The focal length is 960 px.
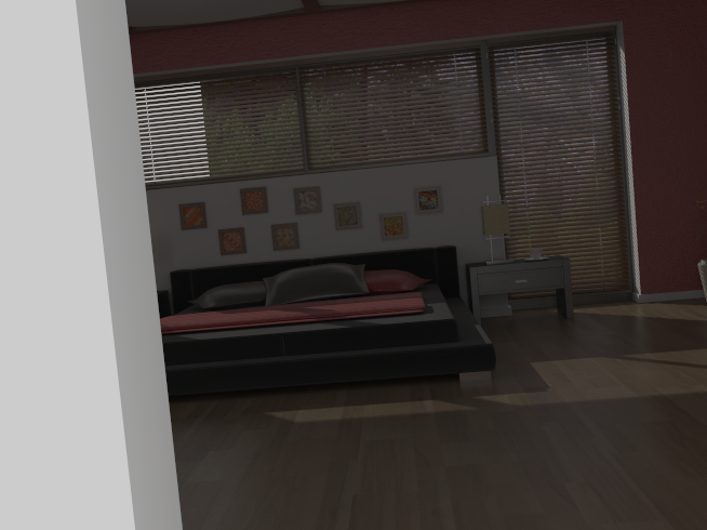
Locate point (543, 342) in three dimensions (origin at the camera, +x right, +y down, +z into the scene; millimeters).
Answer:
(1159, 474, 5912)

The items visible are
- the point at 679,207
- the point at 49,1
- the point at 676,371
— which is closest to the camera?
the point at 49,1

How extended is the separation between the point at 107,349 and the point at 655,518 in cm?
212

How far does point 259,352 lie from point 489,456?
6.16 feet

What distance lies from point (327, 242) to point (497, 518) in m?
4.63

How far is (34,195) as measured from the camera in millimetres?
1001

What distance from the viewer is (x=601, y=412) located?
157 inches

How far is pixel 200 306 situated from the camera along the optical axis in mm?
6562

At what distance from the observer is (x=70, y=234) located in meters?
1.00

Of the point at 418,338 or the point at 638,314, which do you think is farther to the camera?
the point at 638,314

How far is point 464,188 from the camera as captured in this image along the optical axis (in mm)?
7240

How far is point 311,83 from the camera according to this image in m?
7.57

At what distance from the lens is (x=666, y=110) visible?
7.24 metres

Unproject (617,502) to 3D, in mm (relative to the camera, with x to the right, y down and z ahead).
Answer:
(786, 707, 2873)

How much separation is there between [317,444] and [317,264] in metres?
3.34

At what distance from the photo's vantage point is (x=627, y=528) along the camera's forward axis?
2654mm

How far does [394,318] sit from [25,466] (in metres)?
4.26

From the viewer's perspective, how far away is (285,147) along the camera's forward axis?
7.55 m

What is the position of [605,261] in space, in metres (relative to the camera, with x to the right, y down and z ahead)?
(1.95, -0.03, 7.52)

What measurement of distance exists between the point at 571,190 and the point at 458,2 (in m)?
1.67

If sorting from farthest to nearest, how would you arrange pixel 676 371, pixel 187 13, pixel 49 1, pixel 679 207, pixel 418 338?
pixel 679 207 > pixel 187 13 > pixel 418 338 > pixel 676 371 > pixel 49 1

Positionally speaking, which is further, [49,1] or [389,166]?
[389,166]

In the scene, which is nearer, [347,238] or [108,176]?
[108,176]
